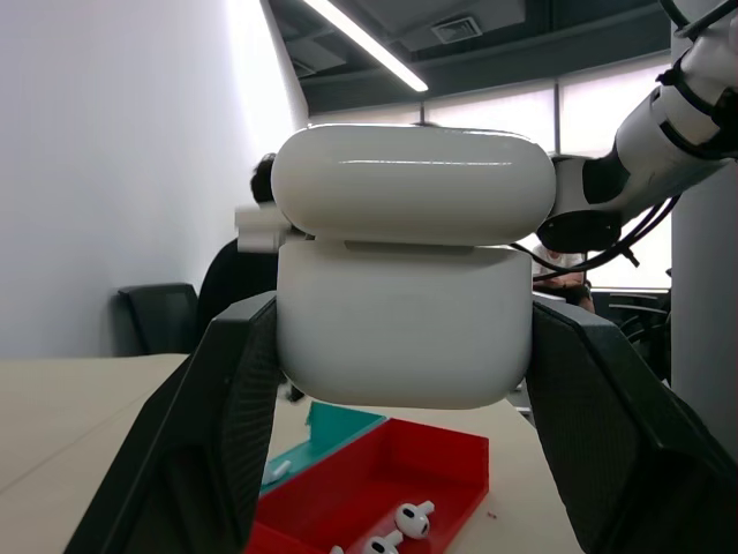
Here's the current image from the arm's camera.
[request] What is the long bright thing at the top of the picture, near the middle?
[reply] It is a strip light on the ceiling.
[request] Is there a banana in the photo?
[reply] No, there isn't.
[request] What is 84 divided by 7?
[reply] 84 divided by 7 is 12.
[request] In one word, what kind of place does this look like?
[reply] Office
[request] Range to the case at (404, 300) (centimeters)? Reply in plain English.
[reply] About 8.6 cm.
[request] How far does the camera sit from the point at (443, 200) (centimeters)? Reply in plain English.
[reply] It's roughly 7.7 cm from the lens.
